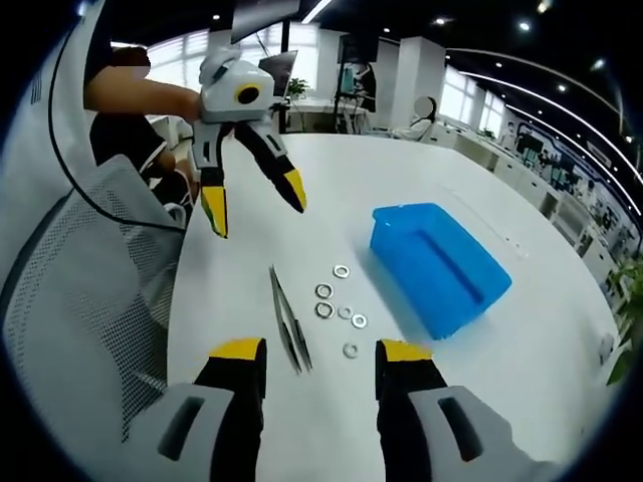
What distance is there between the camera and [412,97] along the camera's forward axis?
2.946m

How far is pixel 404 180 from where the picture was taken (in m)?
0.471

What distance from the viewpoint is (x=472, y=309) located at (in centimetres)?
20.6

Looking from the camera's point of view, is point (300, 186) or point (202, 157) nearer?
point (202, 157)

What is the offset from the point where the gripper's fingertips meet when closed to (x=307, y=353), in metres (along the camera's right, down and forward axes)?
(-0.018, 0.032, 0.041)

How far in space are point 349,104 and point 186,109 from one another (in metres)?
2.269

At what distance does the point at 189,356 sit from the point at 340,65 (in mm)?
2179

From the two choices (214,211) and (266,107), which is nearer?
(214,211)

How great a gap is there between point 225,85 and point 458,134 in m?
3.155

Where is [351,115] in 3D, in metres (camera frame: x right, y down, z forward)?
(0.304, -1.448, 2.036)

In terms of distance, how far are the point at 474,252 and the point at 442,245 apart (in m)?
0.057

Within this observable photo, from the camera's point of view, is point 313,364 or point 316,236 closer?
point 313,364

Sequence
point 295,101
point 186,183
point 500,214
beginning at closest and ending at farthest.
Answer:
point 500,214 → point 186,183 → point 295,101

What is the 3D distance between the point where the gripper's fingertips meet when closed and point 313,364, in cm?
5.4

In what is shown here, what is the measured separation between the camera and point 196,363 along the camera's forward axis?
0.468 feet

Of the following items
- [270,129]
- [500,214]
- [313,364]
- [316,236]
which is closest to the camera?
[313,364]

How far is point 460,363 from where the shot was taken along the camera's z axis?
0.521 ft

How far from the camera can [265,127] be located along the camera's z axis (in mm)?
215

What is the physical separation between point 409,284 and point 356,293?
0.190 feet

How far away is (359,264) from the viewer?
0.254 meters

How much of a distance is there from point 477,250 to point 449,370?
15.3cm

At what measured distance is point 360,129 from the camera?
7.485ft

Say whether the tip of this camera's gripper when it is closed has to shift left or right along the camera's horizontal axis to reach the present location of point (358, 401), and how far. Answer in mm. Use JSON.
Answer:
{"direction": "right", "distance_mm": 24}

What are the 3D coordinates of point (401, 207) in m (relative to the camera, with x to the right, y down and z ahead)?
(0.102, -0.051, 0.263)

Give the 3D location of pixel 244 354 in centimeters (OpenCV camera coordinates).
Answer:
(-3.6, 4.9, 8.2)

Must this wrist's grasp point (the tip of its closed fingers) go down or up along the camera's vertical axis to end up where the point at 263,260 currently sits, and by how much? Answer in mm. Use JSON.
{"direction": "up", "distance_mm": 45}

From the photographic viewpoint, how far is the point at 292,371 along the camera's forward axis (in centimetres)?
15.4
